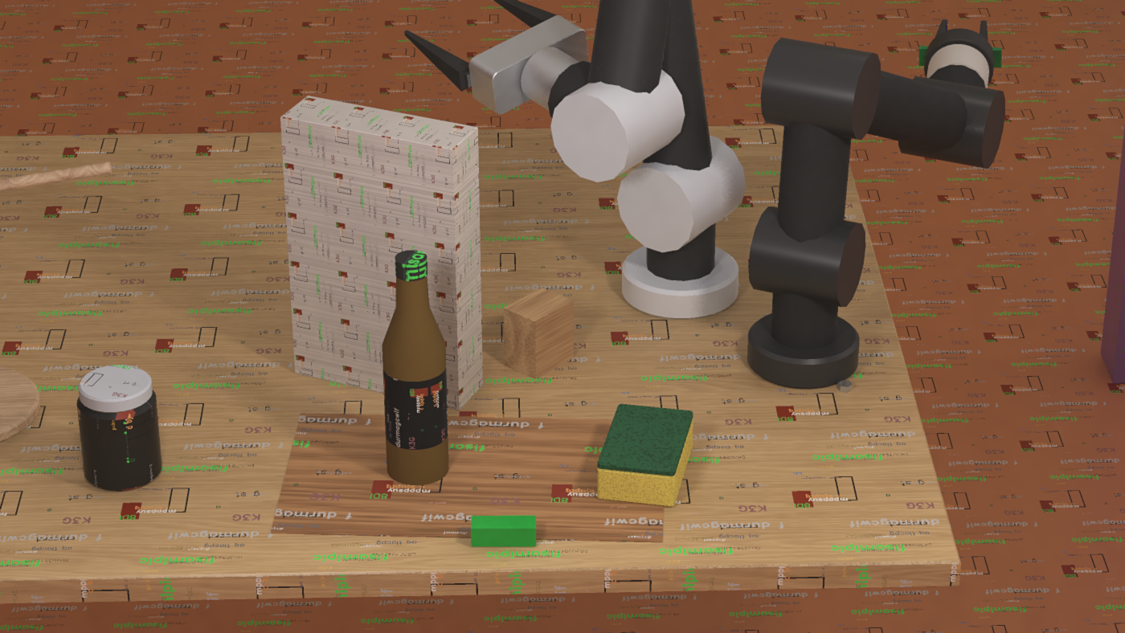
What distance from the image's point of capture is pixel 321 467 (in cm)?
265.0

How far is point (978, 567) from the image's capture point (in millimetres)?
3684

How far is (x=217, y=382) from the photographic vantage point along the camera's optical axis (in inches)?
110.07

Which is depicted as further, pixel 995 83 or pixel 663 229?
pixel 995 83

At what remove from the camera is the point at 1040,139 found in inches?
191.87

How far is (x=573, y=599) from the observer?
3.620 m

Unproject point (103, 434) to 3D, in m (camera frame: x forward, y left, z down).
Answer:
(2.578, 0.433, 0.112)

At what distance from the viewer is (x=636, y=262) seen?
116.17 inches

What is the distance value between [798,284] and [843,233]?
6.9 cm

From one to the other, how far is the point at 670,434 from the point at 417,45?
0.584m

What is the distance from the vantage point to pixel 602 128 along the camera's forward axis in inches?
108.36

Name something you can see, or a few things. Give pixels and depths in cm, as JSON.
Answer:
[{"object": "box", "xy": [370, 216], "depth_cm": 268.2}, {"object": "sponge", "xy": [645, 455], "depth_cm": 259.0}]

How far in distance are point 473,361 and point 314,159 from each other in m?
0.263

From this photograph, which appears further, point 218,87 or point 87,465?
point 218,87

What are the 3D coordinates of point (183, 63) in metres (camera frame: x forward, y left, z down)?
(5.178, 0.718, -0.479)

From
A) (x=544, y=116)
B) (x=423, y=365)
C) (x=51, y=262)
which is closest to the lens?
(x=423, y=365)

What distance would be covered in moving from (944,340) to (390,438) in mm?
1794

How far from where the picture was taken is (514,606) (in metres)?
3.606
